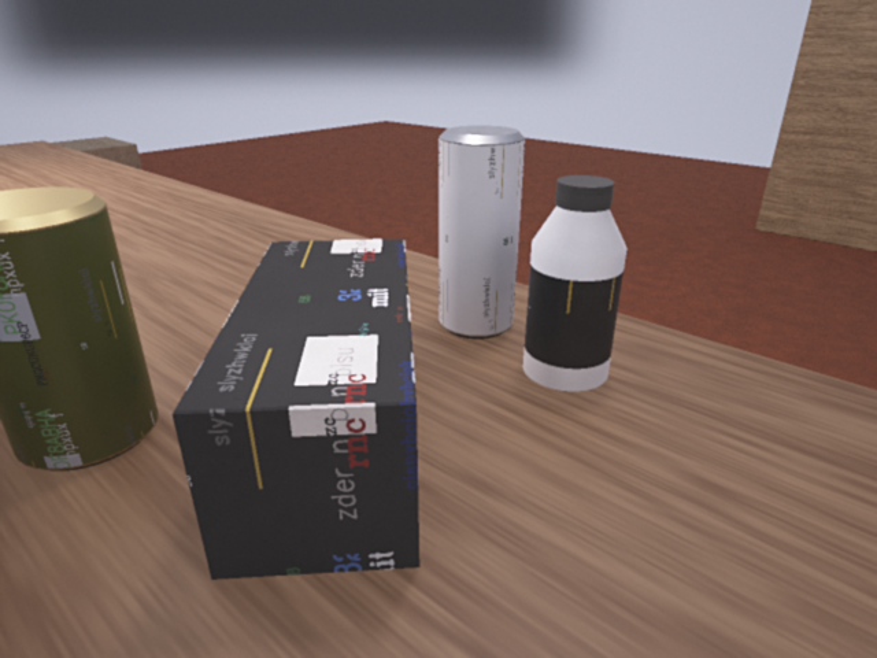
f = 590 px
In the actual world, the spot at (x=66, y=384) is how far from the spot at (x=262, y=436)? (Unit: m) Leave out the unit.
0.124

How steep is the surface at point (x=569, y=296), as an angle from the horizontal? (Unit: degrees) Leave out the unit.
90

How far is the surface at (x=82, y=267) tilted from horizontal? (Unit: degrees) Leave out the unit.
90

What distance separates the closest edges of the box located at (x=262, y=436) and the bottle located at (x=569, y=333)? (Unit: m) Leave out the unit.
0.071

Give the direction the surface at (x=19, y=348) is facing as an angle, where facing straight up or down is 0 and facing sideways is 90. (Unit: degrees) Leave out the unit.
90

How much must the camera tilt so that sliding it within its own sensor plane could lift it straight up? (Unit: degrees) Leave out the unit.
26

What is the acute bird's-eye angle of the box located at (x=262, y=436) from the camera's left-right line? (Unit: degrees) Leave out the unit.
86

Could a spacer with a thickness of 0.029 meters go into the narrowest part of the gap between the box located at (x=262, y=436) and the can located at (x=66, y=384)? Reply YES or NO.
YES

